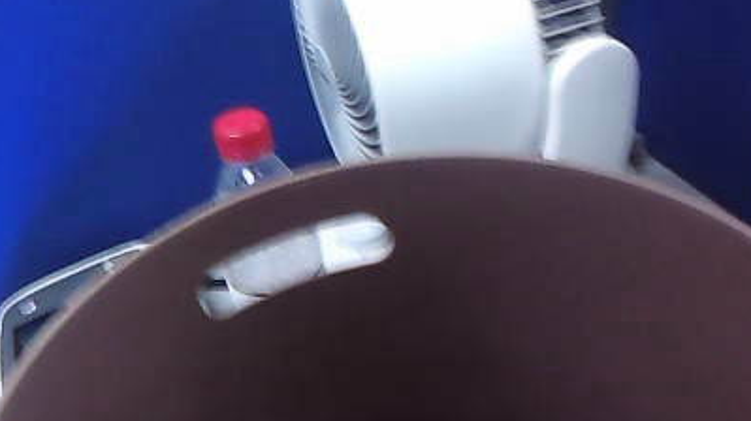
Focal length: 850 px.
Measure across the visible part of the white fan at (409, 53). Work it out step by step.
Physical span ≈ 19.7 cm
Opposite edges: (307, 77), (599, 11)
Span in the image = sqrt((599 - 307)^2 + (77 - 11)^2) = 299 px
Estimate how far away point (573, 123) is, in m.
0.495
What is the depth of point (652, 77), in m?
0.696
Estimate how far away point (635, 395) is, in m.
0.264
